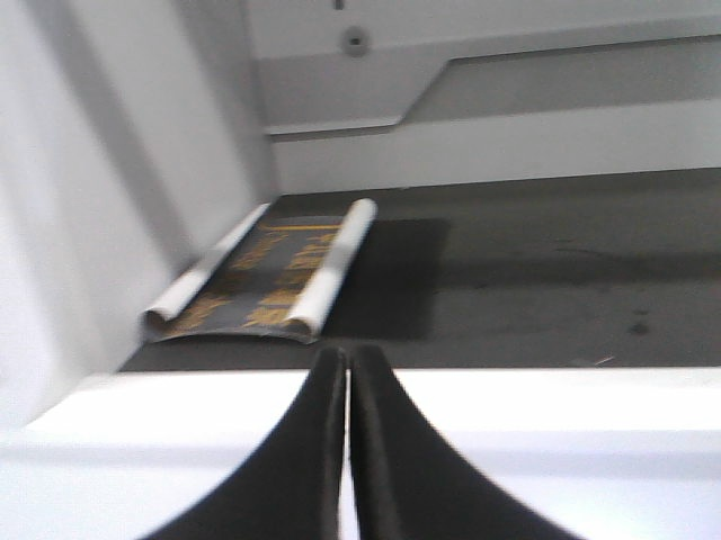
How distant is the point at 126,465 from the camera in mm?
411

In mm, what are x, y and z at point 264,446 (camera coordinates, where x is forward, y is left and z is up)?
(79, 12, -29)

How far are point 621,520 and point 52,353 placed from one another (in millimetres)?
407

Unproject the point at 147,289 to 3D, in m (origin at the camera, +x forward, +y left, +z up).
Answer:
(0.568, 0.204, -0.046)

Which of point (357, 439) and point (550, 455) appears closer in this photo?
point (357, 439)

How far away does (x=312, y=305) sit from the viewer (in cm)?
53.3

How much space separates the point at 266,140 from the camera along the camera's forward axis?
100.4cm

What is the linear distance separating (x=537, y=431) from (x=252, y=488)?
34.8cm

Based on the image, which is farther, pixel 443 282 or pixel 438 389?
pixel 443 282

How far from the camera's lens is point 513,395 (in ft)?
1.313

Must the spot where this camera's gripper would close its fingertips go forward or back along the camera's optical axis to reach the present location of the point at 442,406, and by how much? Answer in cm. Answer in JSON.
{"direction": "forward", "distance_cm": 27.2}

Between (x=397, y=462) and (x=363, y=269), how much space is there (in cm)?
62.3

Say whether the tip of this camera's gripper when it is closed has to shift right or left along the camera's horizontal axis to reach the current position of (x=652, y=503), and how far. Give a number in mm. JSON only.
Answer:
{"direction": "right", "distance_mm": 185}

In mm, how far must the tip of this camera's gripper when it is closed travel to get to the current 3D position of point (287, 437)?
41

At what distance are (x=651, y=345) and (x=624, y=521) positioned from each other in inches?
6.74

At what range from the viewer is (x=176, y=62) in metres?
0.678

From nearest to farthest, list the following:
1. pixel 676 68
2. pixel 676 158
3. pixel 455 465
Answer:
pixel 455 465
pixel 676 68
pixel 676 158

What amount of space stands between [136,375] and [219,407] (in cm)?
9.6

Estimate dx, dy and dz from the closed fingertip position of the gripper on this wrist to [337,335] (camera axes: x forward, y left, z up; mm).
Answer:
(412, 9, -58)

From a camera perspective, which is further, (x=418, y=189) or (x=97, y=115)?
(x=418, y=189)

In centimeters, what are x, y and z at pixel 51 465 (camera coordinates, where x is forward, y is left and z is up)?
(41.6, 22.0, -16.5)

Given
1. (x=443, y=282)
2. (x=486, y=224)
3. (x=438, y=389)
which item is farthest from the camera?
(x=486, y=224)

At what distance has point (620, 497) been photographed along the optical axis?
343mm

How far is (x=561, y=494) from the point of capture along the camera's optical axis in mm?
349

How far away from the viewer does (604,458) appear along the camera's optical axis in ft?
1.183

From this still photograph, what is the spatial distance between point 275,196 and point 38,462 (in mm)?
671

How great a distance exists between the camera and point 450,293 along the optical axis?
602 millimetres
